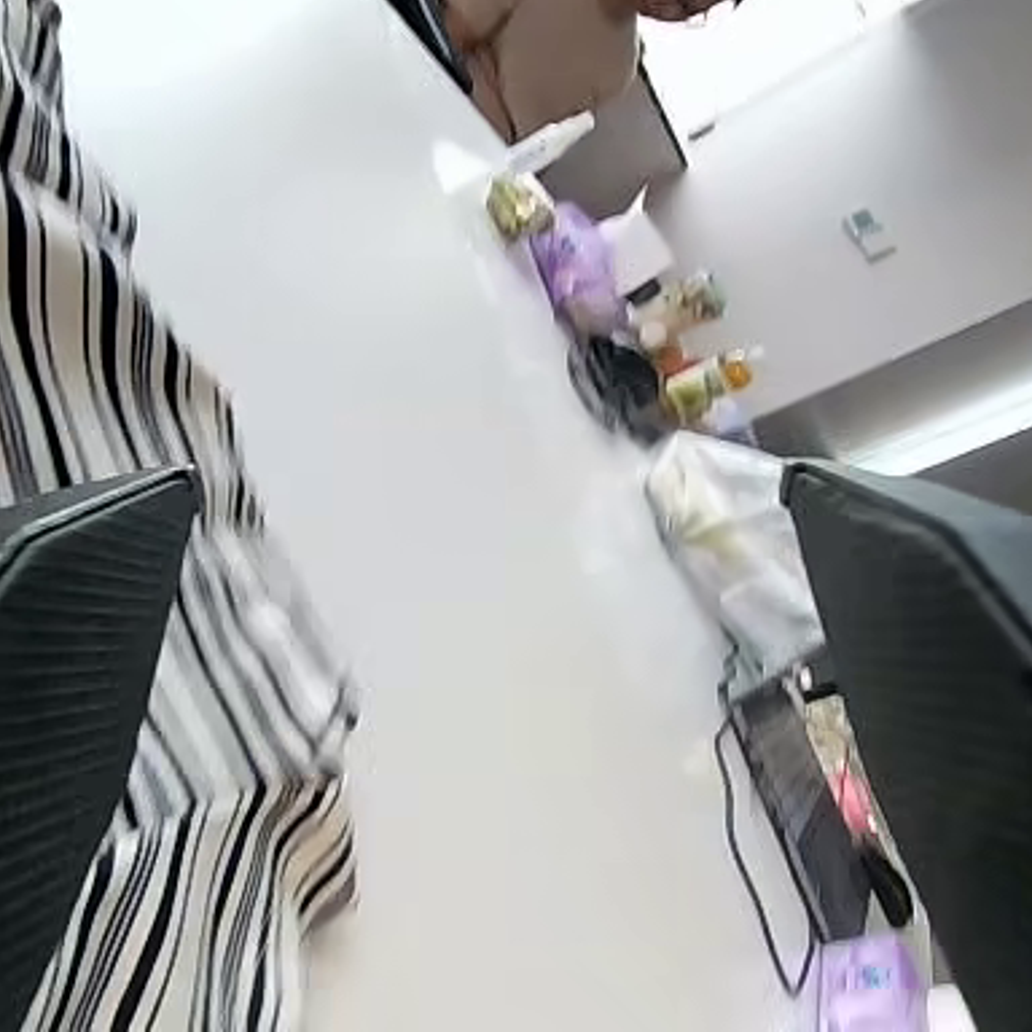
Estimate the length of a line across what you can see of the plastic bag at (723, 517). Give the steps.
Real size ≈ 24.4 cm
Edge pixels: (704, 435), (759, 668)
Size in pixels = sqrt((759 - 704)^2 + (668 - 435)^2) = 239 px
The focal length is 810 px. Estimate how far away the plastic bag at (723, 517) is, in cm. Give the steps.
Depth = focal length * real size / size in pixels = 810 * 24.4 / 239 = 82.7 cm
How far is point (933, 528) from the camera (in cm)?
7.1
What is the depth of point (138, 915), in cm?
17.4
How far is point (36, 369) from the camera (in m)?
0.217
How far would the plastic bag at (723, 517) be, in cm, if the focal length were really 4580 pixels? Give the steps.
Depth = focal length * real size / size in pixels = 4580 * 24.4 / 239 = 467.6 cm
